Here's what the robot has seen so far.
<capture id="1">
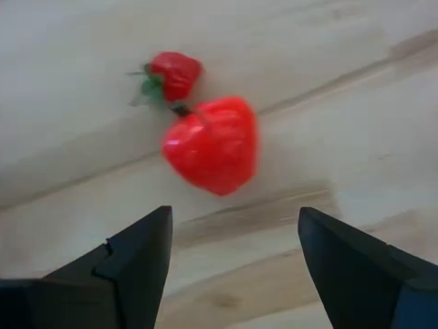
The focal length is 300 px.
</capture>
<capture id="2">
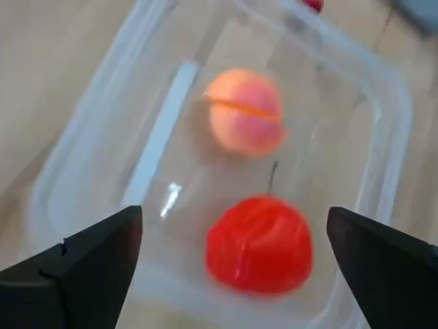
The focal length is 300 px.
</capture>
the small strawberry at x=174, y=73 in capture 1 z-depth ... 18 centimetres.
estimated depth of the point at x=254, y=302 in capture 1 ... 22 centimetres.
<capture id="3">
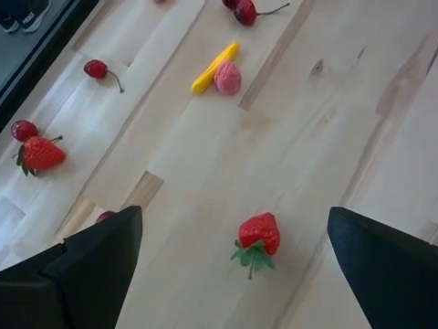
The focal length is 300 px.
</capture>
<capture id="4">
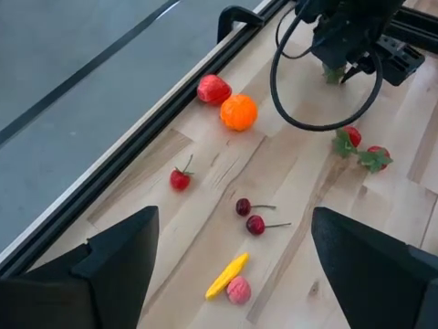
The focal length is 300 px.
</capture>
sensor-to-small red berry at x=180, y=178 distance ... 37 centimetres.
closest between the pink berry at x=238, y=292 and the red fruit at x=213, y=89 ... The pink berry.
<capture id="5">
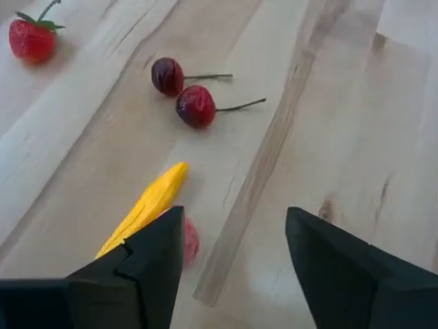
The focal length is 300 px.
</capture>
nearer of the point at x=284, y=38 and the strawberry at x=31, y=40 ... The strawberry at x=31, y=40.
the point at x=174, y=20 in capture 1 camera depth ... 21 centimetres.
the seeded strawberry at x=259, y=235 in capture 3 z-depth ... 22 centimetres.
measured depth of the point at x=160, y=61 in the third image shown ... 31 centimetres.
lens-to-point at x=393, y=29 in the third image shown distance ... 28 centimetres.
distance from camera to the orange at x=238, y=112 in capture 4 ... 41 centimetres.
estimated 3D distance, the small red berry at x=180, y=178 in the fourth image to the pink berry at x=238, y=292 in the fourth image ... 15 centimetres.
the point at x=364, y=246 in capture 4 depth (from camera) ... 8 centimetres.
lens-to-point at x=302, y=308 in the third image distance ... 22 centimetres.
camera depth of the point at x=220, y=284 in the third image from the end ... 24 centimetres.
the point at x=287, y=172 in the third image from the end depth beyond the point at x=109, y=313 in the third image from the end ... 18 centimetres.
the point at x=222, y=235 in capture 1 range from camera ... 22 centimetres.
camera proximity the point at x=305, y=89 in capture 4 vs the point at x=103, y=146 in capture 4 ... The point at x=305, y=89 in capture 4.
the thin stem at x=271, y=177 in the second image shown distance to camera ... 22 centimetres.
